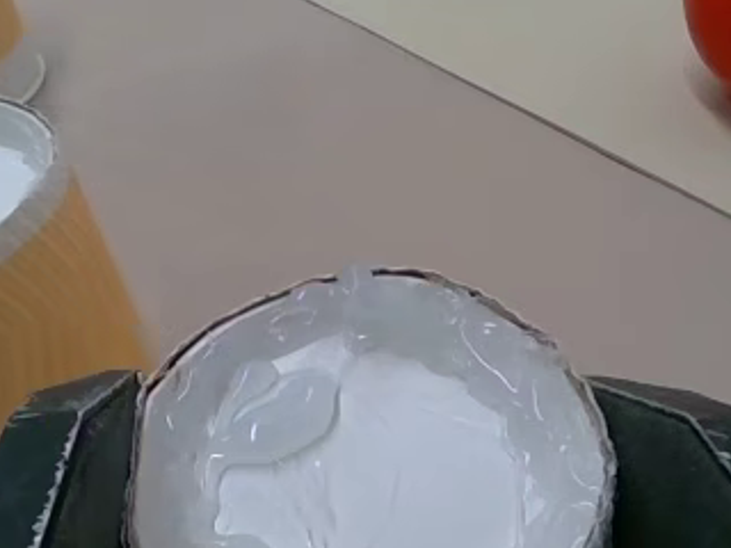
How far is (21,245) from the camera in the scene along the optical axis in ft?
0.48

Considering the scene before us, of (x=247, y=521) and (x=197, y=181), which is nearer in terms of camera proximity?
(x=247, y=521)

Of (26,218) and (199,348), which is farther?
(26,218)

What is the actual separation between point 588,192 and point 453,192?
0.133 feet

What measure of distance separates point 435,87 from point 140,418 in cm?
25.8

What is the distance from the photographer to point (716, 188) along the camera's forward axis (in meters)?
0.28

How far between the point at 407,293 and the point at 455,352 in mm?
10

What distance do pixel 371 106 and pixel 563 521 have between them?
25.9 centimetres

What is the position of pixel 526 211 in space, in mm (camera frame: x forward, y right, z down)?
(277, 48, -18)

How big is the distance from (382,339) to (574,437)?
0.083 feet

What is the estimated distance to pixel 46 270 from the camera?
151 mm

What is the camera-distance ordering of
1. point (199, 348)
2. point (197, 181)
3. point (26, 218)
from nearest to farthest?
point (199, 348) → point (26, 218) → point (197, 181)

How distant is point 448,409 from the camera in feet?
0.33

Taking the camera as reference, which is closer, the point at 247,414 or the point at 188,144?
the point at 247,414

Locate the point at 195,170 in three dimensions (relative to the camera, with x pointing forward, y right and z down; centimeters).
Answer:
(30.3, -5.7, -3.4)

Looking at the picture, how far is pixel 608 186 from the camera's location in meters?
0.29

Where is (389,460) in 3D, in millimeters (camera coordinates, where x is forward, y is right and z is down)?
(95, 2, 20)

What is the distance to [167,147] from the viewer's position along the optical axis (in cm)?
31.6

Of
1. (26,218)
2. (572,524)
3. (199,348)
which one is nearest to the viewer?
(572,524)

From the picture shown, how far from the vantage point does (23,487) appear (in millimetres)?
69

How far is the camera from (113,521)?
87mm

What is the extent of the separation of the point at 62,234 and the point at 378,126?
180mm

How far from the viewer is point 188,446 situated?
0.10 metres
